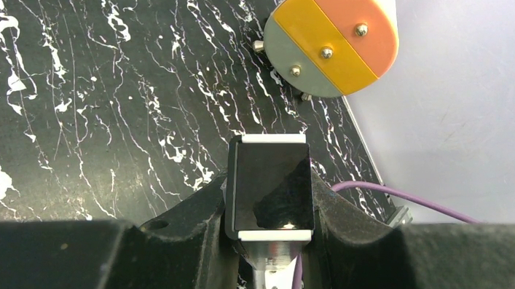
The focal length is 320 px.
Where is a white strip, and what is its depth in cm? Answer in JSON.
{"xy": [249, 138], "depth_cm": 9.1}
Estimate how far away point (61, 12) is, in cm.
39.6
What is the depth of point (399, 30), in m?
0.79
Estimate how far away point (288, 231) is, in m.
0.08
